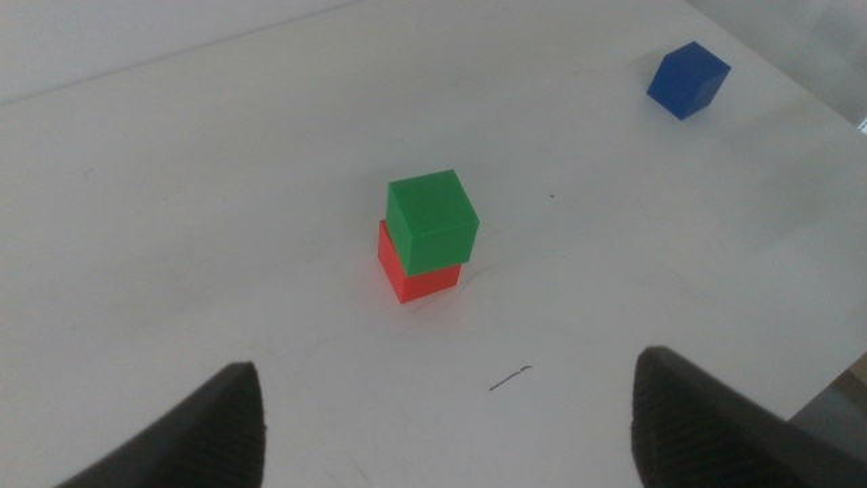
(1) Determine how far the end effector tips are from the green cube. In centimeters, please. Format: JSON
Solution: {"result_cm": 30.7}
